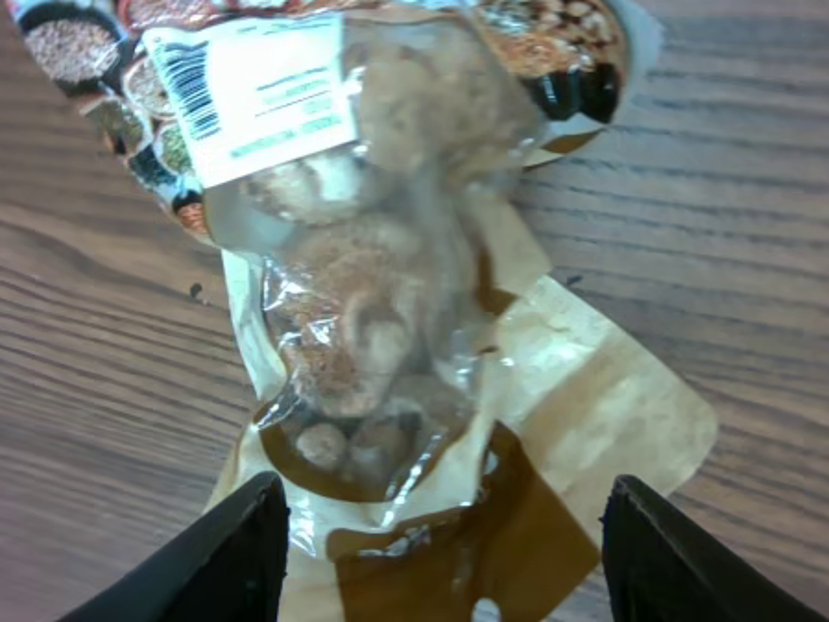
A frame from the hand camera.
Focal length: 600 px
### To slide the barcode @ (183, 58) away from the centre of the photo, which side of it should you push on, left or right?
right

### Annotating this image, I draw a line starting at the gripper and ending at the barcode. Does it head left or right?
left

